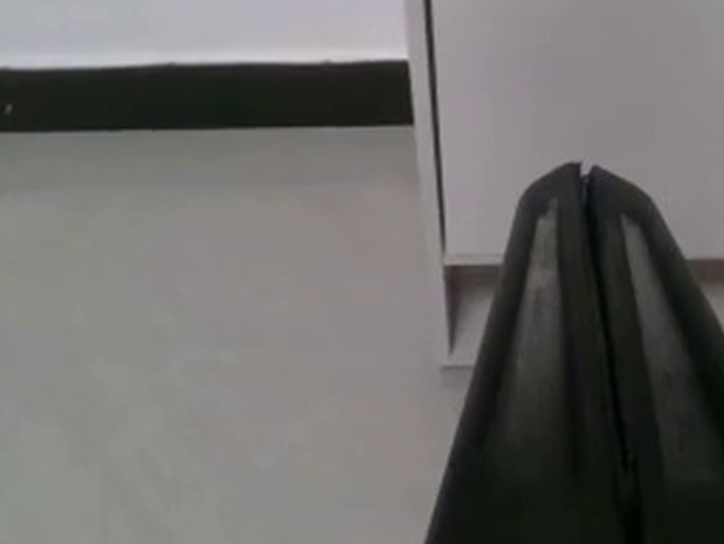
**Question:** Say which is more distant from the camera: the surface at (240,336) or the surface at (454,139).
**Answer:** Between the surface at (240,336) and the surface at (454,139), the object deeper in the scene is the surface at (240,336).

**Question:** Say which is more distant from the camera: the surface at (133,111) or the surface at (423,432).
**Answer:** Between the surface at (133,111) and the surface at (423,432), the object deeper in the scene is the surface at (133,111).

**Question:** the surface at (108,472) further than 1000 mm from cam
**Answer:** no

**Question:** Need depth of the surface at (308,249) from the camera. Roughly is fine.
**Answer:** Along the camera's viewing axis, the surface at (308,249) is 821 mm out.

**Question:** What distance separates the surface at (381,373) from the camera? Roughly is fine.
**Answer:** In camera coordinates, the surface at (381,373) has a depth of 749 mm.

